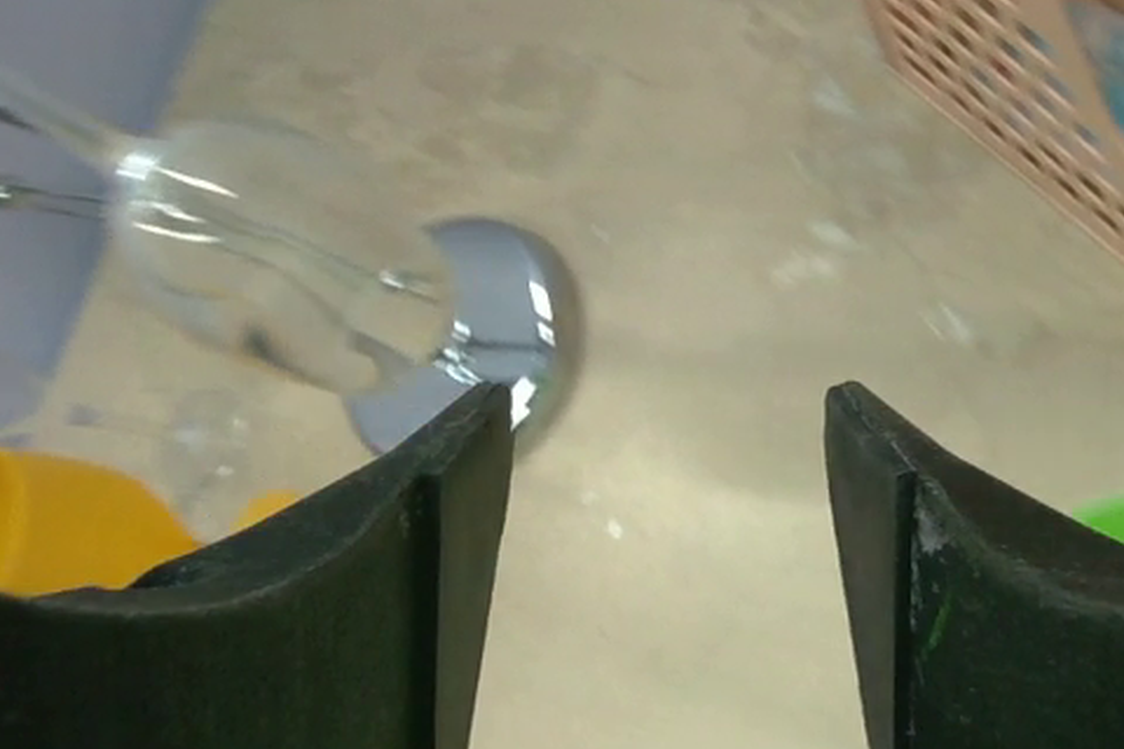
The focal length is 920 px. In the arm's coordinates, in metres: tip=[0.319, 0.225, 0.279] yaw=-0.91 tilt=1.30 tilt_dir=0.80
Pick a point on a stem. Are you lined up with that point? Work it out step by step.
Stem: at (90, 141)
Where the gripper would land if it went straight down: (954, 560)
Gap right in the picture ≈ -0.150 m
Gap up in the picture ≈ 0.080 m
Picture right, in the arm's axes = (cos(yaw), sin(yaw)) = (cos(-0.91), sin(-0.91)) = (0.614, -0.790)
Picture up, in the arm's axes = (-sin(yaw), cos(yaw)) = (0.790, 0.614)
Move = gap right · picture right + gap up · picture up = -0.150 · (0.614, -0.790) + 0.080 · (0.790, 0.614) = (-0.029, 0.168) m
Goal = tip + move = (0.319, 0.225) + (-0.029, 0.168) = (0.290, 0.393) m
Length of the move = √((-0.029)² + 0.168²) = 0.170 m
Lined up (within 0.02 m)? 0.170 ≥ 0.02, so no
